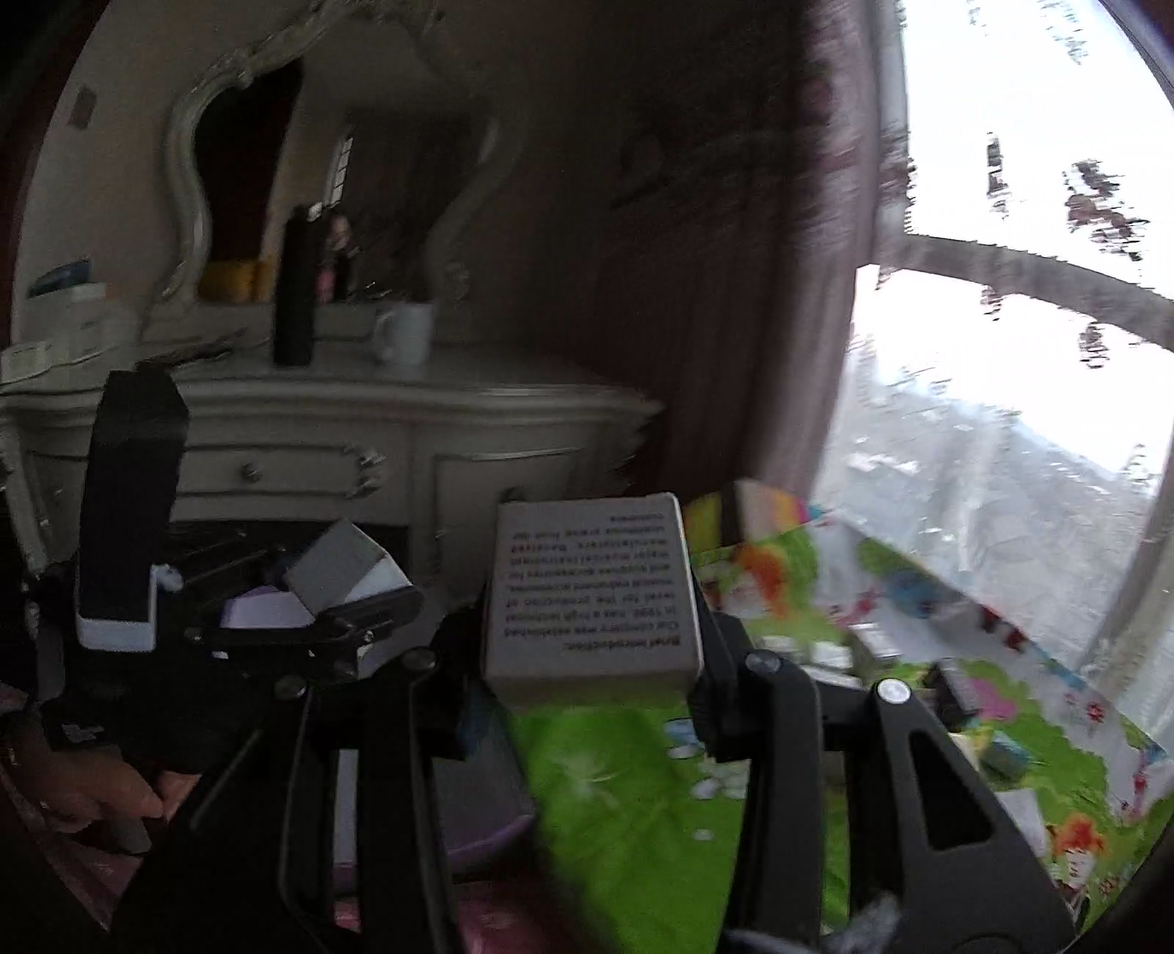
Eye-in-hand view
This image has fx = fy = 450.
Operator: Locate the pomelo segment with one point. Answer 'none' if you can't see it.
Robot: none
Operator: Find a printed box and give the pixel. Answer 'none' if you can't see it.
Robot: (591,595)
